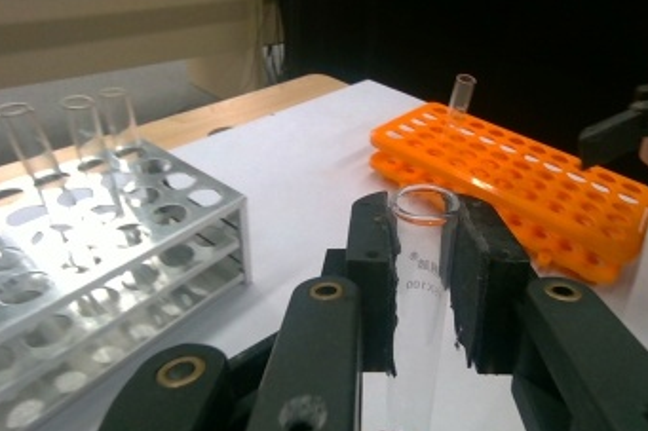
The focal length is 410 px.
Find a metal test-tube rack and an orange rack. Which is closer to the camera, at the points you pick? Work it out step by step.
Metal test-tube rack: at (109, 249), depth ≈ 19.9 cm
Orange rack: at (576, 211), depth ≈ 32.7 cm
Comparison: 19.9 < 32.7
Closer: metal test-tube rack
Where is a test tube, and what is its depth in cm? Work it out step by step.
Pixel: (16, 114)
Edges: (8, 103), (52, 180)
Span in pixels = √((52 - 8)² + (180 - 103)²) = 89 px
True span ≈ 4.5 cm
Depth = focal length × true span / span in pixels = 410 × 4.5 / 89 = 20.7 cm
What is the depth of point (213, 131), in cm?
48.8
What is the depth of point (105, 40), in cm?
134.7
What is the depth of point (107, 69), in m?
1.390
